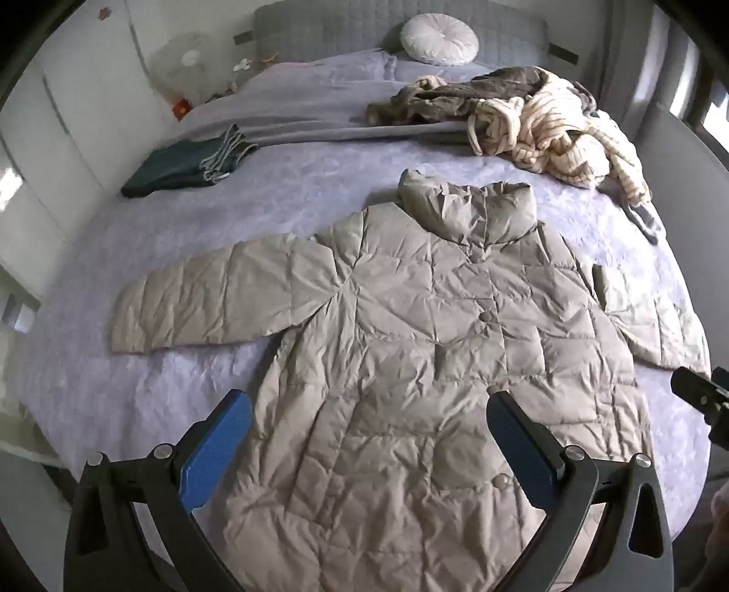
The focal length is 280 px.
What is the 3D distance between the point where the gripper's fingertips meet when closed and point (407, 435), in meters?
0.156

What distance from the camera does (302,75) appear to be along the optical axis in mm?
1015

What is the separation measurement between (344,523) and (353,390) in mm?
144

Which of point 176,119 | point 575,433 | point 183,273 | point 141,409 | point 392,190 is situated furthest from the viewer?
point 176,119

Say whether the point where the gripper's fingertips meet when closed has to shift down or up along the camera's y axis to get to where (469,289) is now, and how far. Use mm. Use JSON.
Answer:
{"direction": "up", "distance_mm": 62}

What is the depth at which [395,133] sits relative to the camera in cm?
56.8

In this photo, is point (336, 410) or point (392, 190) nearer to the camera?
point (336, 410)

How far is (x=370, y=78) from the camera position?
3.009 feet

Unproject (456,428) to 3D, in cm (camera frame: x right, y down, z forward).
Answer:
(8.5, 11.4, 24.4)

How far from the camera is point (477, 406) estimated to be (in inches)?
10.02

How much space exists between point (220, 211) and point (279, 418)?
453 millimetres

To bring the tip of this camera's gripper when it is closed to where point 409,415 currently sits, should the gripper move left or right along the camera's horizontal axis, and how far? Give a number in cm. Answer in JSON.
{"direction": "right", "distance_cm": 4.1}

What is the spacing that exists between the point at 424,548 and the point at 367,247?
37.5 centimetres

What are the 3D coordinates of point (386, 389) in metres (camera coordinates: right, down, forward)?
(0.020, 0.083, 0.285)

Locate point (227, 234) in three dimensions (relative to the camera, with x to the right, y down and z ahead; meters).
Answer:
(-0.260, -0.140, 0.465)

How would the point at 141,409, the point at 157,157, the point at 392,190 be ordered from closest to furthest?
the point at 141,409, the point at 392,190, the point at 157,157

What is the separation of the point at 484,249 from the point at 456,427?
264mm

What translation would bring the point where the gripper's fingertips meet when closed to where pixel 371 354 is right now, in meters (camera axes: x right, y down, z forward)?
(0.005, 0.015, 0.184)

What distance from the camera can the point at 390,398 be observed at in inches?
10.87

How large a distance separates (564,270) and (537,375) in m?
0.181

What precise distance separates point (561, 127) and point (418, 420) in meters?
0.671

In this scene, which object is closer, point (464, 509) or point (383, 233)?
point (464, 509)

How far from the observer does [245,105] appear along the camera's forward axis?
848 mm

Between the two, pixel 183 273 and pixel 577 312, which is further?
pixel 183 273

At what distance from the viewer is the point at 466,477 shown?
0.215 meters

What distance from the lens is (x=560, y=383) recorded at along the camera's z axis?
0.257 meters

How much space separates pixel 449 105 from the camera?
1.575 ft
